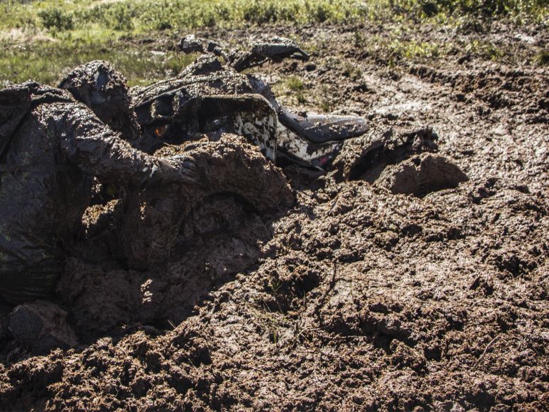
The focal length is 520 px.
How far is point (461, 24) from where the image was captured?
8.88 metres

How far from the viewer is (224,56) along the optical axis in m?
5.43

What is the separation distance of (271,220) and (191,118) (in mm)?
1107

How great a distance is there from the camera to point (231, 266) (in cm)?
362

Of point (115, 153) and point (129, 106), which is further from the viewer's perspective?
point (129, 106)

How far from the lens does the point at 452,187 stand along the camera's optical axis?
438 cm

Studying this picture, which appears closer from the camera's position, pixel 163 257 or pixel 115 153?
pixel 115 153

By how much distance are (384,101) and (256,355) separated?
4337 millimetres

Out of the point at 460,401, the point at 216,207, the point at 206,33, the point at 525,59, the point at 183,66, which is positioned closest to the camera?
the point at 460,401

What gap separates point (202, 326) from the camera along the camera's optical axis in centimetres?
317

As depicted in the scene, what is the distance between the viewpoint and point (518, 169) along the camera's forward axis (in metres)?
4.54

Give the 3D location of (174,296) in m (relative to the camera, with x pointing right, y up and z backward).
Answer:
(-0.68, -0.61, -3.45)

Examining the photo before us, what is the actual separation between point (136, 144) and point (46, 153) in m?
0.96

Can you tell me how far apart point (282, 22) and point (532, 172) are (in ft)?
27.9

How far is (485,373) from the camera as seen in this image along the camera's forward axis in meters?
2.72

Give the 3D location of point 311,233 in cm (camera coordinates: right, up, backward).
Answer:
(27, -21, -391)

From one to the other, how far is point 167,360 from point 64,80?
2060mm

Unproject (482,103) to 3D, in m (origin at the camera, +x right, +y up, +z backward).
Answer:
(2.25, 1.12, -5.80)

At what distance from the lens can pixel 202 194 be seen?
3738 mm

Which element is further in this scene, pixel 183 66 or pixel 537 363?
pixel 183 66

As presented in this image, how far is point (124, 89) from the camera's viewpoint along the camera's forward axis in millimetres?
3667

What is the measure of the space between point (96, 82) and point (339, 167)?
224cm

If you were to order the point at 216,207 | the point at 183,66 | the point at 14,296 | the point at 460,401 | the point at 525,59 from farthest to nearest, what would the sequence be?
1. the point at 183,66
2. the point at 525,59
3. the point at 216,207
4. the point at 14,296
5. the point at 460,401
